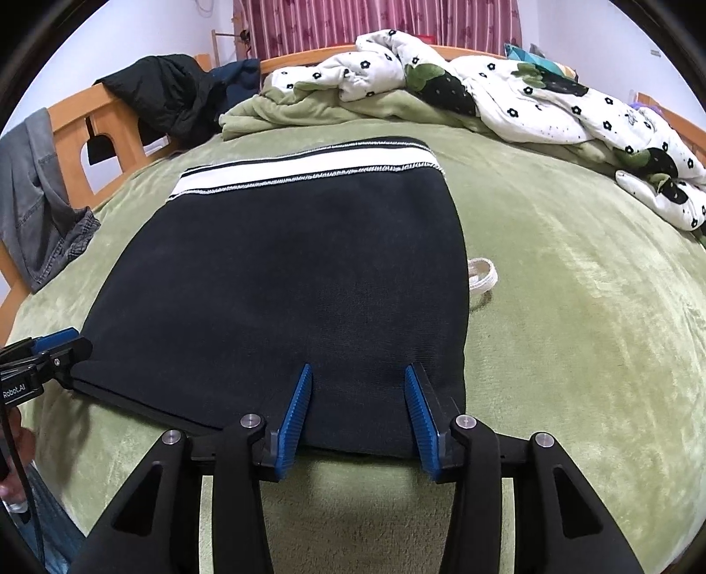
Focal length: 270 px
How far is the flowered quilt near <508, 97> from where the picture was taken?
16.7 inches

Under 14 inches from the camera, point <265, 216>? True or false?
True

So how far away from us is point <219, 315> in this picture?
5.2 inches

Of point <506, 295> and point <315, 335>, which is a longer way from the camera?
Point <506, 295>

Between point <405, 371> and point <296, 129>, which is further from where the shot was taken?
Point <296, 129>

